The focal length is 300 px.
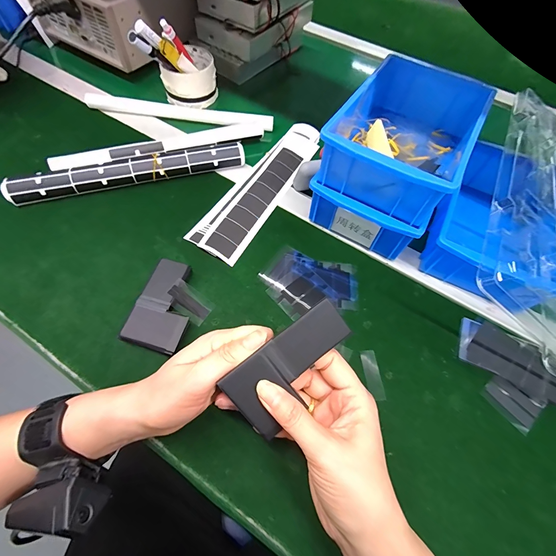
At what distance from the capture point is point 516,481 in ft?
0.87

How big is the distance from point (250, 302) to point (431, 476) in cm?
23.5

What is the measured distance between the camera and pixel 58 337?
30.6cm

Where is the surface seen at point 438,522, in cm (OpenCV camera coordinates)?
(13.5, 20.6, 25.1)

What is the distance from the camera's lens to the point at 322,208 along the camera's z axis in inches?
14.41

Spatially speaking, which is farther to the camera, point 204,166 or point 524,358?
point 204,166

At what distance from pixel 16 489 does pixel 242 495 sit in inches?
6.92

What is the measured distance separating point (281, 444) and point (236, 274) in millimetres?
185

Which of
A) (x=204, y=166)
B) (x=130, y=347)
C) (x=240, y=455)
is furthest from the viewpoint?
(x=204, y=166)

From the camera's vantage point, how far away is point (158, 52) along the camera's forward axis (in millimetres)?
438

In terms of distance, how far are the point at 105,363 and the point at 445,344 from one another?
35.7 centimetres

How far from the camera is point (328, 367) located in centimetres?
22.0

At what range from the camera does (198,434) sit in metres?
0.27

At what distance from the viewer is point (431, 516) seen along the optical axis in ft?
0.83

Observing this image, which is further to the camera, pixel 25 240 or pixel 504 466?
pixel 25 240

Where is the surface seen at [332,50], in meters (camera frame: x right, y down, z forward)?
(0.115, -0.476, 0.641)

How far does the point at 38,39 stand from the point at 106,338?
2.126ft

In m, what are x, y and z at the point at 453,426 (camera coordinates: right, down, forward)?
(0.167, 0.141, 0.284)

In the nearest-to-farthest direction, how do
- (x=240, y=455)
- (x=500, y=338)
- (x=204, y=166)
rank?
(x=240, y=455), (x=500, y=338), (x=204, y=166)

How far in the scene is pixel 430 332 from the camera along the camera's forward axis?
0.34 metres

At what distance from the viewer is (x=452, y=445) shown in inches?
10.81

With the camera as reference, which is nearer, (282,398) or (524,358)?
(282,398)

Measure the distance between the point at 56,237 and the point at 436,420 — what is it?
470mm
